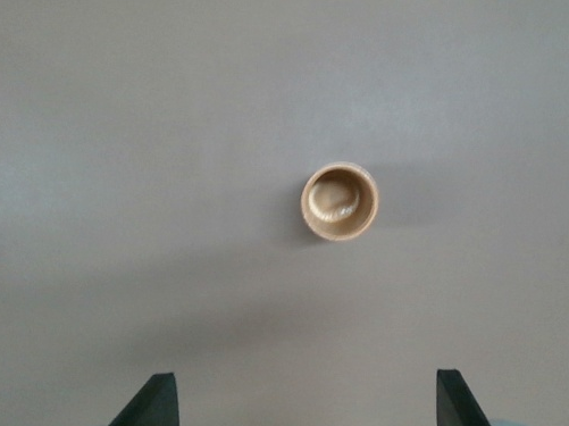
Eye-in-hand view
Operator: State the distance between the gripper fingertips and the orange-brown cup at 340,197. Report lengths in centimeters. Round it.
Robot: 41
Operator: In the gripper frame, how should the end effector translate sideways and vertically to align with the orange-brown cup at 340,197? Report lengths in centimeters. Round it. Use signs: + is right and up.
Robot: [2, 4]
